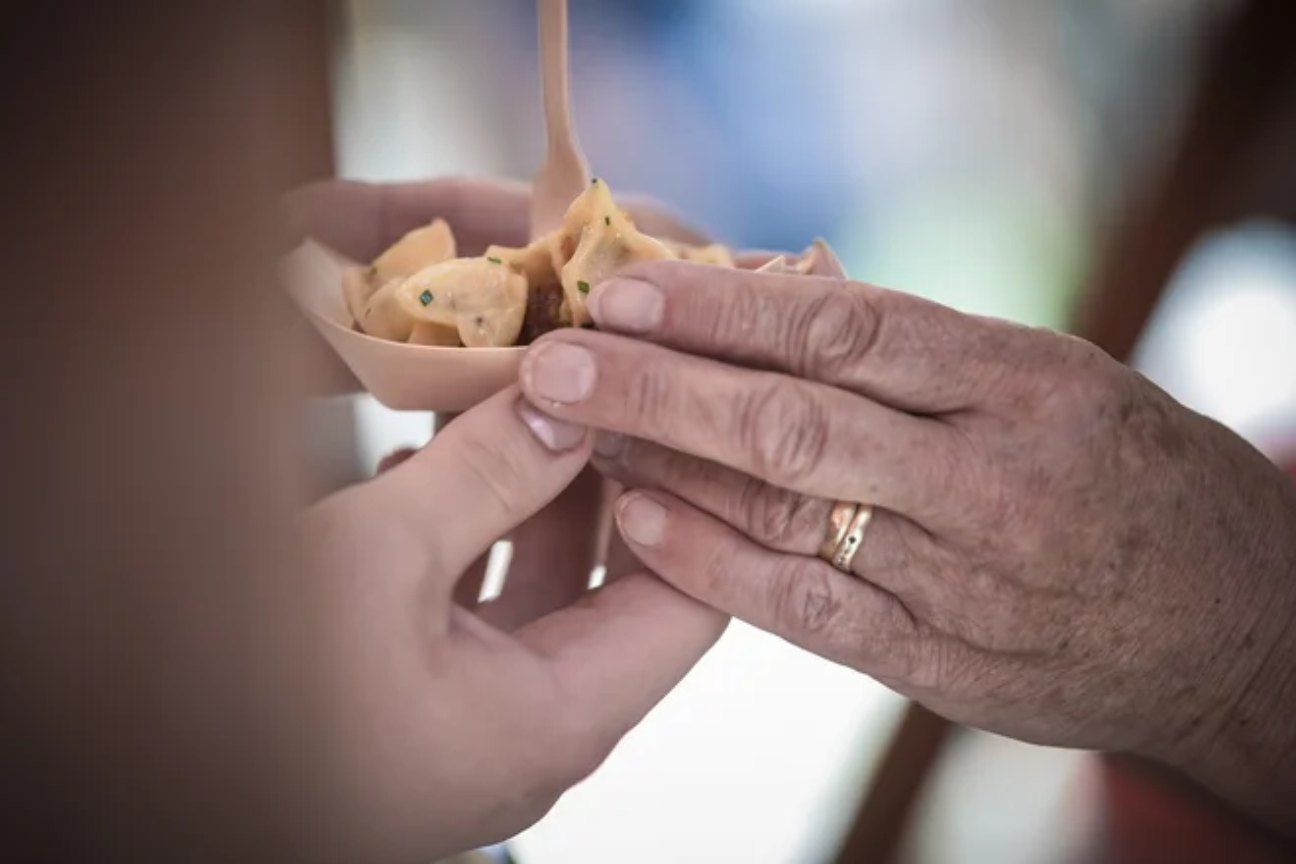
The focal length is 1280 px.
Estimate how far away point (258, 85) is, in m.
0.106
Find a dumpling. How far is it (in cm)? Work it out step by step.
Position in the image: (597, 246)
Opposite edges: (568, 311), (617, 209)
Span in the image = √((617 - 568)² + (311 - 209)²) = 113 px
True span ≈ 2.2 cm
Distance from the camera = focal length × true span / span in the image = 1280 × 2.2 / 113 = 24.9 cm
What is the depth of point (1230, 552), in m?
0.250
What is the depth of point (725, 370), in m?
0.225
